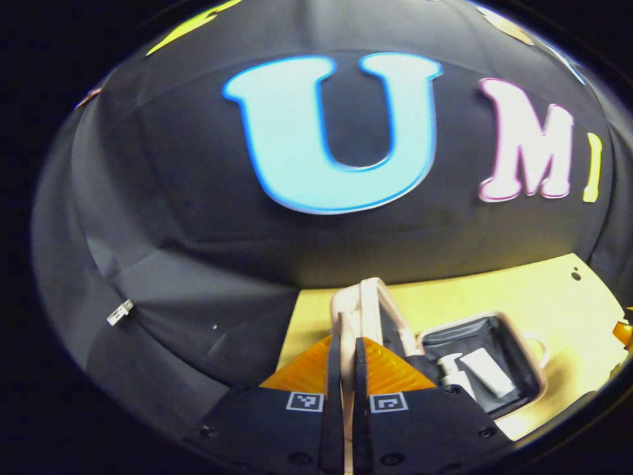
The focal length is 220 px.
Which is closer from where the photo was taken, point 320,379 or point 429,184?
point 320,379

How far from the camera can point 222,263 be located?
451mm

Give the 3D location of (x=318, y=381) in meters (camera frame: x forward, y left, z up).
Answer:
(0.074, 0.002, -0.072)

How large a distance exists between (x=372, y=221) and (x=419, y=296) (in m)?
0.312

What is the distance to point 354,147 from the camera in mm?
280

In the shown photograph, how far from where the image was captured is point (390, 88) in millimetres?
222

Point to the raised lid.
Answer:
(368, 310)

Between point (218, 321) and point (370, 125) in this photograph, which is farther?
point (218, 321)

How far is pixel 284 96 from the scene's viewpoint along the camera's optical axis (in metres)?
0.236

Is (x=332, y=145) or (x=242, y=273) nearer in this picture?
(x=332, y=145)

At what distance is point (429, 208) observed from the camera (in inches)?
13.12

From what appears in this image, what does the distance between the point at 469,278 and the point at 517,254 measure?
17.3 centimetres

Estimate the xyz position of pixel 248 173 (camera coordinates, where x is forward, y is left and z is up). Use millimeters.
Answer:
(314, 110, 114)

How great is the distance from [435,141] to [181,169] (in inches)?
16.66

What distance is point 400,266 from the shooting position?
17.63 inches

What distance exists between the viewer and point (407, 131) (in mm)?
258

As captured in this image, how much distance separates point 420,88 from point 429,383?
0.373 m

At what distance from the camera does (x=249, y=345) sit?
0.514 m
